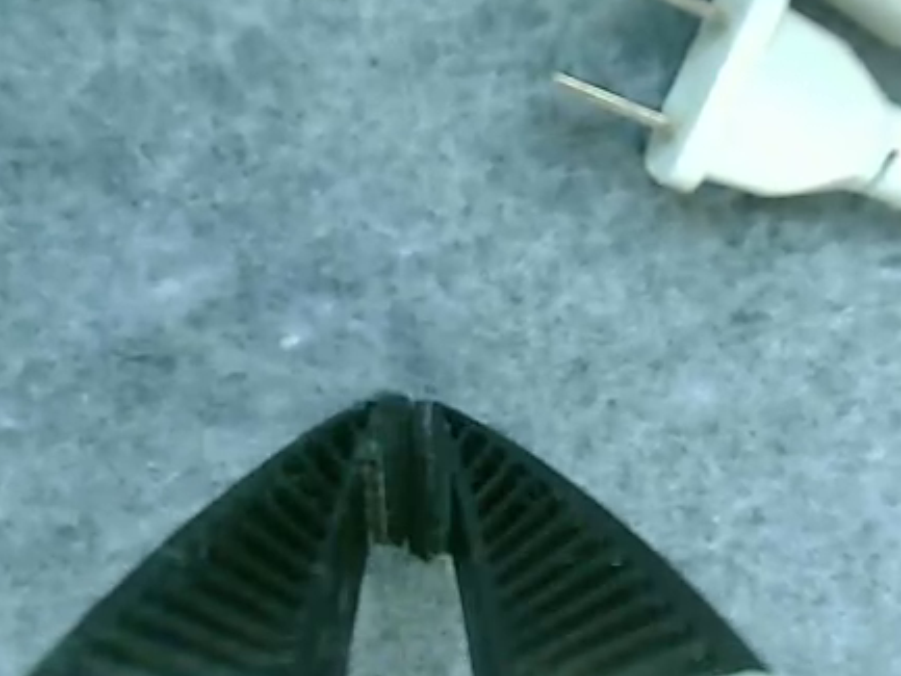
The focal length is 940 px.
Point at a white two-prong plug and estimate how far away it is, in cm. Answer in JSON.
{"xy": [775, 111], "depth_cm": 10.0}
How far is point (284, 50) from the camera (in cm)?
10.8
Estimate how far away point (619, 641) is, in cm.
8.3
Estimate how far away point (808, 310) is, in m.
0.12
